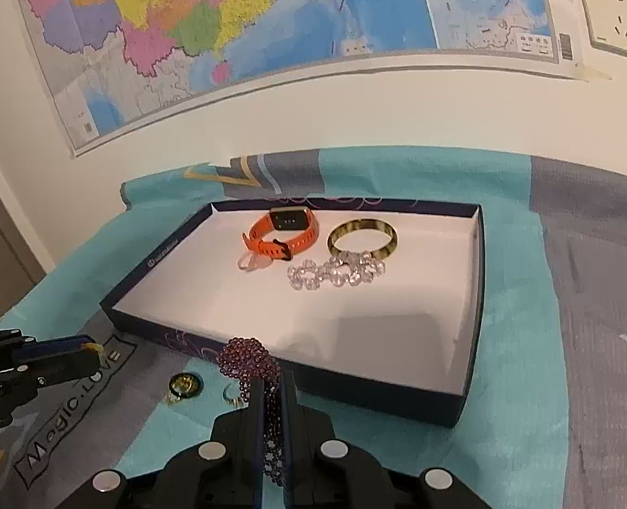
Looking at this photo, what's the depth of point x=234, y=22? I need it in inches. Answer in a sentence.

Point x=234, y=22 lies at roughly 13.9 in from the camera.

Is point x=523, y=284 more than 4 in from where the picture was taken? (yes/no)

yes

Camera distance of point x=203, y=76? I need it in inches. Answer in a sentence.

The distance between the lens and point x=203, y=76 is 16.5 in.

